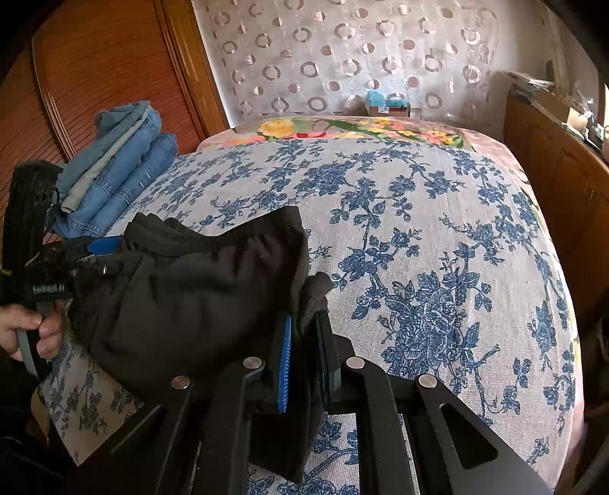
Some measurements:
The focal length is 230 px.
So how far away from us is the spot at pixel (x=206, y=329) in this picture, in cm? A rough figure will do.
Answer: Looks like 13 cm.
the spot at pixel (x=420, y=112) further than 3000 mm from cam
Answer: no
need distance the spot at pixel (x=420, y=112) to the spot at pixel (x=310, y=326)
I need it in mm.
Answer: About 1871 mm apart.
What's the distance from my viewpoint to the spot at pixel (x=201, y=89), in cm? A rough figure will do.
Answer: The camera is 152 cm from the spot at pixel (x=201, y=89).
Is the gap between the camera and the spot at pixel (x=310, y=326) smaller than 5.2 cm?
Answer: no
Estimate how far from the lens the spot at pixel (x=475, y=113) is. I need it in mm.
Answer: The camera is 1105 mm from the spot at pixel (x=475, y=113).
